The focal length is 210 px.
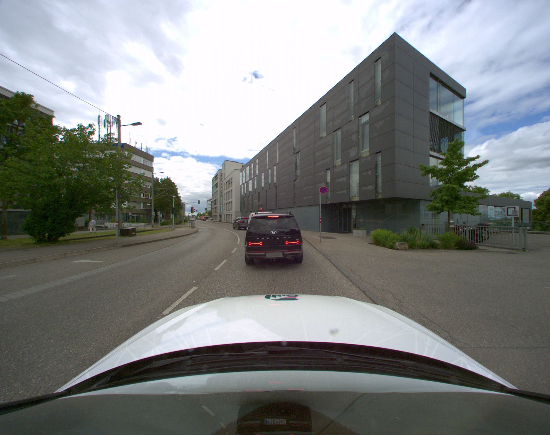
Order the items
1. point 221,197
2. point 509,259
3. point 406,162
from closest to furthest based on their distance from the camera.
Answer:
point 509,259 → point 406,162 → point 221,197

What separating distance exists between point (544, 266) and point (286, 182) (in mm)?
22414

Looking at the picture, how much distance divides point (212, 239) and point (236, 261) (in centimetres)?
920

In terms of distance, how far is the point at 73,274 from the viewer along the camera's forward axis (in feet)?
20.2

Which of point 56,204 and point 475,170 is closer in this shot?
point 475,170

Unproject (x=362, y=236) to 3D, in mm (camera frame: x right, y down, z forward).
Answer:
(6373, 1488, 15689)

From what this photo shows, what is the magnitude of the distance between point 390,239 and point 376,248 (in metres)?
0.95

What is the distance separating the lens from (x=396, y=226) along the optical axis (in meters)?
16.5

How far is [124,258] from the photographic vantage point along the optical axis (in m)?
8.49

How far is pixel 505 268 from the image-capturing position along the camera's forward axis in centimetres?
581

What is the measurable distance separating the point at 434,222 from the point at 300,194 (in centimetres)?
1287

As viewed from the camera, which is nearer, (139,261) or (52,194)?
(139,261)

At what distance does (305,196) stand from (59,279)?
19790 mm

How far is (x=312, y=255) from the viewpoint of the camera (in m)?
7.99

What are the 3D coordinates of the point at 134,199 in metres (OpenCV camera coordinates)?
(-9.19, -1.08, 13.12)

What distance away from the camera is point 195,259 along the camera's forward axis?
7.86m

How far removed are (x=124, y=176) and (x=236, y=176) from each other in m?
44.5

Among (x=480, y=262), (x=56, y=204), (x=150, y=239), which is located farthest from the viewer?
(x=150, y=239)

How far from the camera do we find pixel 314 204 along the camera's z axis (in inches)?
842

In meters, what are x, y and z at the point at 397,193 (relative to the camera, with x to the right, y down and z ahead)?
(7.54, -1.43, 13.12)

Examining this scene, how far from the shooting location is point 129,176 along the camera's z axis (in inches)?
477

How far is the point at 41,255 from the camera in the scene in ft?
26.1

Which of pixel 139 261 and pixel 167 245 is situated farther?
pixel 167 245
